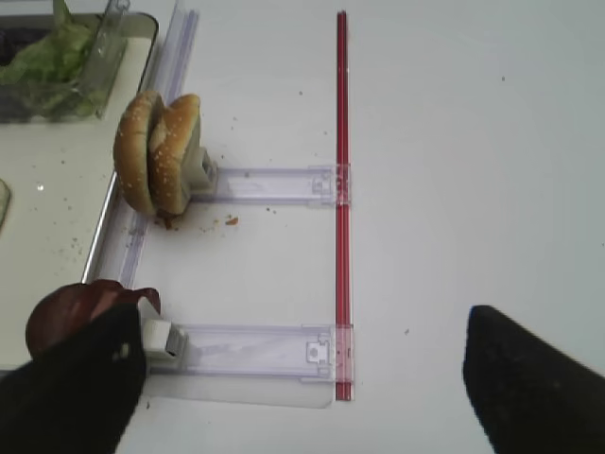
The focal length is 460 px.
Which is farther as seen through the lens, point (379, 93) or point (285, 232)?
point (379, 93)

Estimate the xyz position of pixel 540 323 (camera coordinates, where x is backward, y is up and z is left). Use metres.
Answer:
(-0.325, -0.078, -0.164)

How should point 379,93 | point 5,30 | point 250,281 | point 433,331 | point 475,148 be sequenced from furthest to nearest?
point 5,30 > point 379,93 > point 475,148 > point 250,281 > point 433,331

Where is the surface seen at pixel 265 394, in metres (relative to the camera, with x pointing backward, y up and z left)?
(-0.307, -0.121, 0.027)

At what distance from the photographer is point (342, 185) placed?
1.277 feet

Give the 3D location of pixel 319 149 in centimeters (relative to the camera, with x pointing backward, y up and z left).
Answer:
(-41.0, 5.6, -1.3)

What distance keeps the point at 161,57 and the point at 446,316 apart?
0.374 meters

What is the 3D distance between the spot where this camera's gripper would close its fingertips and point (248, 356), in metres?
0.215

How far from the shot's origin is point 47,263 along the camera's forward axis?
36.1 centimetres

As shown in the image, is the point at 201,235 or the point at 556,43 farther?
the point at 556,43

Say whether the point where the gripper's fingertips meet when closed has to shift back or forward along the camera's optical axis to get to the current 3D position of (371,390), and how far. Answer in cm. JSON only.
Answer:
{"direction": "forward", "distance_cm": 18.7}

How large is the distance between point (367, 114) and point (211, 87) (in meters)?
0.156

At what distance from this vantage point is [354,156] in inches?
15.95

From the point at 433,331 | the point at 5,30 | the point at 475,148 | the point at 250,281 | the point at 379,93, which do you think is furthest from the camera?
the point at 5,30

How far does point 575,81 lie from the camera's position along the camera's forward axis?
0.441 meters

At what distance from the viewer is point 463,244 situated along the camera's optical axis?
14.08 inches

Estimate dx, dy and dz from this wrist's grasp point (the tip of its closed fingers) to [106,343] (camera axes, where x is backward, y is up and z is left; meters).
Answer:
(0.020, 0.005, 0.042)

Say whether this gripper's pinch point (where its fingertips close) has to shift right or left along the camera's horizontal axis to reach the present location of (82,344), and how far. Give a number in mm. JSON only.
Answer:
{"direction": "left", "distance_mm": 45}

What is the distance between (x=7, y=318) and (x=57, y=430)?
31.4 centimetres

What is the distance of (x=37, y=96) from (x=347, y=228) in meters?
0.305

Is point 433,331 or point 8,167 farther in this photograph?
point 8,167

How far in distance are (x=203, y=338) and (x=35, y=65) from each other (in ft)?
0.986

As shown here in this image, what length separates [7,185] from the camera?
0.400 m

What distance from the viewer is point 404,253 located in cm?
35.6

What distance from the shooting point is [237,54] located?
1.571ft

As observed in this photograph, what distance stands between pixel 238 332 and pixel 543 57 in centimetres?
39.2

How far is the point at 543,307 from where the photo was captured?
330 millimetres
